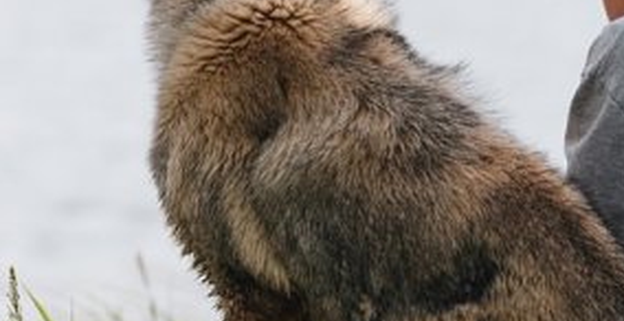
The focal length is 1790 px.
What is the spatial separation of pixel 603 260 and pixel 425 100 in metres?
0.52

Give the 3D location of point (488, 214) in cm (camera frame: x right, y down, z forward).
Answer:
(34, 10, 347)

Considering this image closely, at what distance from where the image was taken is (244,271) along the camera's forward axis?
3.82m

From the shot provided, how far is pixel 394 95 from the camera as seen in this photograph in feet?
12.1

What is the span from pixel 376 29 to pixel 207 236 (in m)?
0.58

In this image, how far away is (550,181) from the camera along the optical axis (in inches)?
139

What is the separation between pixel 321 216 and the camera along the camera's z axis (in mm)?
3636

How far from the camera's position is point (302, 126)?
3718 mm

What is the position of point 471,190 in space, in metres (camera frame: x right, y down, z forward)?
(0.31, 0.06, 3.51)

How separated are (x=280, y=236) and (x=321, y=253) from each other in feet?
0.39

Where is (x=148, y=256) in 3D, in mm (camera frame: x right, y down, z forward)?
(-1067, 623, 11734)

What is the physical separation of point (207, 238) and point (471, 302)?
672 millimetres

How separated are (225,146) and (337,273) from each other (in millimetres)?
387

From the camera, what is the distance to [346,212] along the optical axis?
3.60 metres

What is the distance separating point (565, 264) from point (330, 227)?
1.62 feet

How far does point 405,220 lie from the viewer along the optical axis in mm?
3534

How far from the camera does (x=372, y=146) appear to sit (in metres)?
3.62

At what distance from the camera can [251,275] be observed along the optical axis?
150 inches
